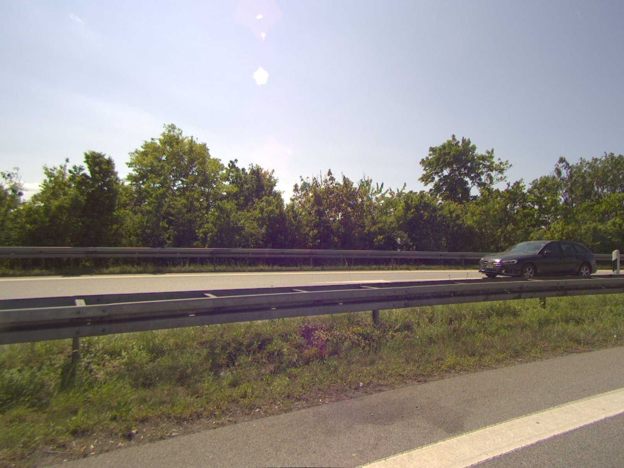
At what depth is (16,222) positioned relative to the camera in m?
13.4

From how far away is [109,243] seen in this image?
46.2 ft

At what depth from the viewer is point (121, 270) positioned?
12.2 metres

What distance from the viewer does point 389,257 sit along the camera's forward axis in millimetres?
17698

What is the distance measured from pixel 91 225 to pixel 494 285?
43.2 ft

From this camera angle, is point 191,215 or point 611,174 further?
point 611,174

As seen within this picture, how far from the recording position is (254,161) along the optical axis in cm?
2625

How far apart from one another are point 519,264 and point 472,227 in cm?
778

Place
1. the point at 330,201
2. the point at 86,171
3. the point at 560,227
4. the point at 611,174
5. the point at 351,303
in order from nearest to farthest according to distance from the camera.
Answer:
1. the point at 351,303
2. the point at 86,171
3. the point at 330,201
4. the point at 560,227
5. the point at 611,174

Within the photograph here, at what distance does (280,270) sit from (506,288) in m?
8.39

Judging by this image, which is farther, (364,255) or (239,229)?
(364,255)

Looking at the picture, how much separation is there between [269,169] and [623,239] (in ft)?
75.6

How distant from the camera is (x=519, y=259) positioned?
45.8 ft

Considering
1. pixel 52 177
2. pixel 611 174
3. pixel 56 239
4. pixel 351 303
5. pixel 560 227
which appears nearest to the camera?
pixel 351 303

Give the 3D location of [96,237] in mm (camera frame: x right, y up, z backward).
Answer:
(-8888, -134, -15679)

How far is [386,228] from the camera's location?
68.3ft

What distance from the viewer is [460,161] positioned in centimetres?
2807

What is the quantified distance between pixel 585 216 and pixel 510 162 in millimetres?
6239

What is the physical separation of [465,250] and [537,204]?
41.0 feet

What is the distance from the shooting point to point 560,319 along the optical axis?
260 inches

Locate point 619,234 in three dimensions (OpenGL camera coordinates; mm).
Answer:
(20359, -78, -25730)

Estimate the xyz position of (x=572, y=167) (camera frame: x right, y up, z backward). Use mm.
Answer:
(24074, 5885, -35860)

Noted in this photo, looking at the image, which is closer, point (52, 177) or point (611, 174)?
point (52, 177)
